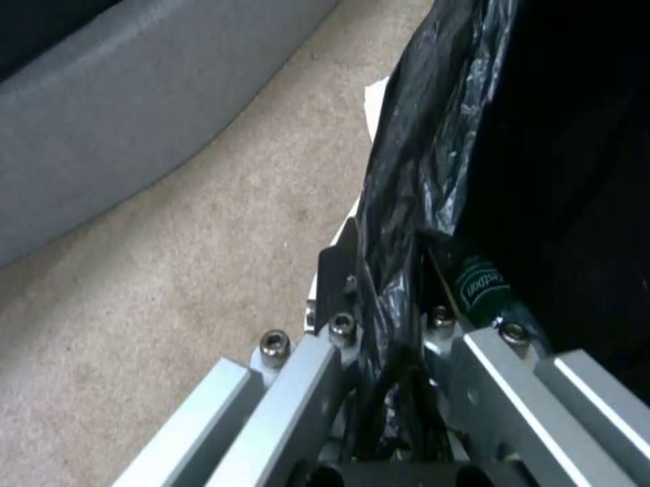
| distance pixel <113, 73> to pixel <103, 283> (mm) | 205 |
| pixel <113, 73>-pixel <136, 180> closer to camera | pixel <113, 73> |
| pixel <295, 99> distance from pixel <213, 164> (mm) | 161 |
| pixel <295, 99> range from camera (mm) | 560 |
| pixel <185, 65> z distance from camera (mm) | 449 |
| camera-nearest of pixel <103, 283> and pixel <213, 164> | pixel <103, 283> |
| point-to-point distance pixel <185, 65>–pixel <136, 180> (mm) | 151 |
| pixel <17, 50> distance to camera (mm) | 351 |
